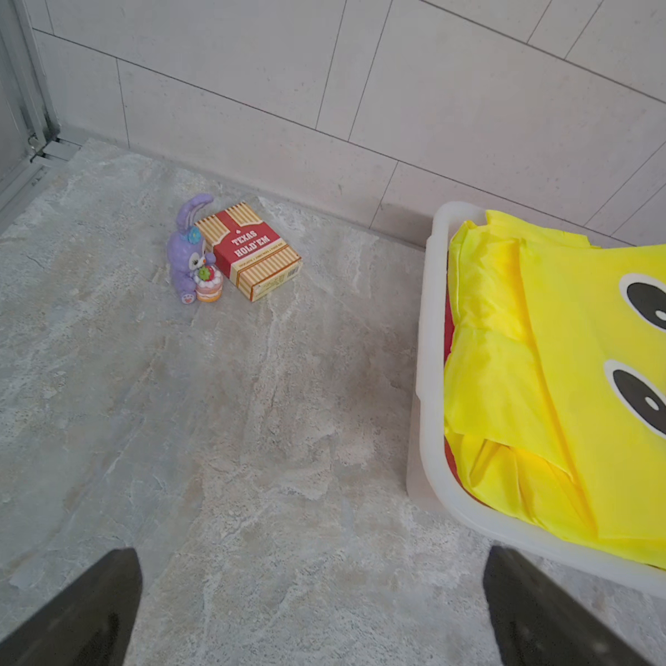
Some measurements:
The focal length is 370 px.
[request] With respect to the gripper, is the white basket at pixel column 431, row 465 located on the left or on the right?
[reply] I'd say right.
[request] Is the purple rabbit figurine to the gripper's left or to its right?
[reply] Left!
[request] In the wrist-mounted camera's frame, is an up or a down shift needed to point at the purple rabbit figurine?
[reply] Up in the wrist-cam view.
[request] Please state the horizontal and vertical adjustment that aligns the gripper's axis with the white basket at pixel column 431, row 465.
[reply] The gripper should go 59 millimetres right and 55 millimetres down.
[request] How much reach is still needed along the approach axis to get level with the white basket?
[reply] I'd say 86 millimetres.
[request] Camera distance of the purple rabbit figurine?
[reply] Estimated at 299 millimetres.
